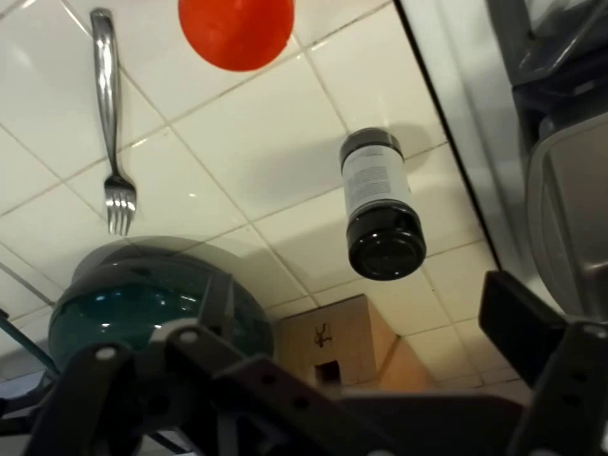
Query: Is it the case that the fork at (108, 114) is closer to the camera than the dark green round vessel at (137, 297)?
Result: yes
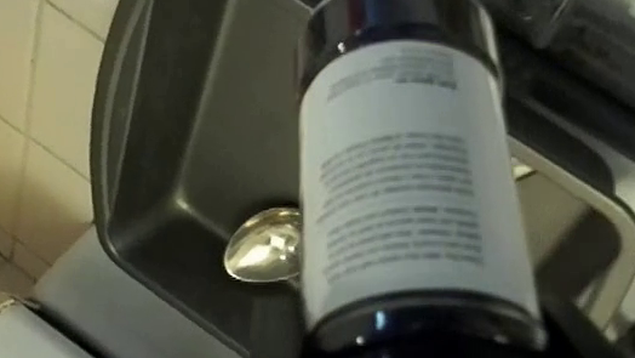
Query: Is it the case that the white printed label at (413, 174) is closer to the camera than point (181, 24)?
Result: yes
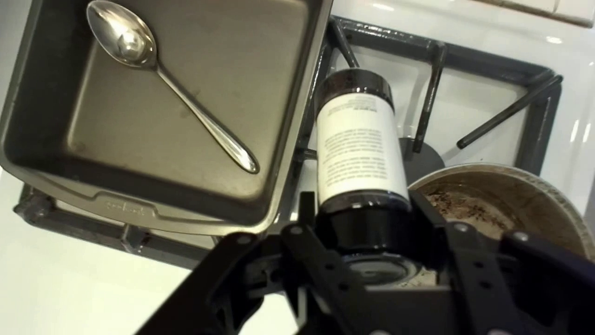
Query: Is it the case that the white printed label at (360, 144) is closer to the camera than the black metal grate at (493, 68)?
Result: yes
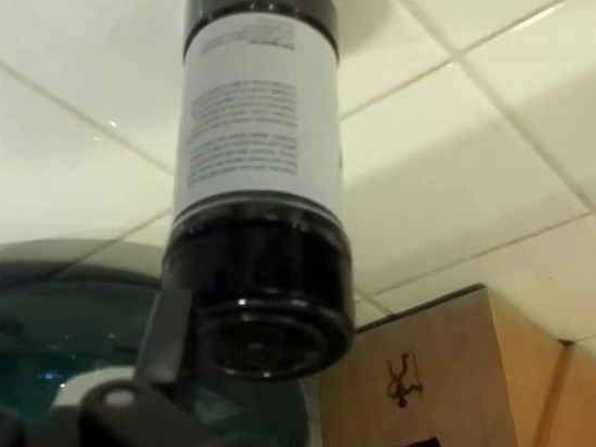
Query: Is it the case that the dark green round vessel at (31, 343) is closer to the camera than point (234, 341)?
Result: no
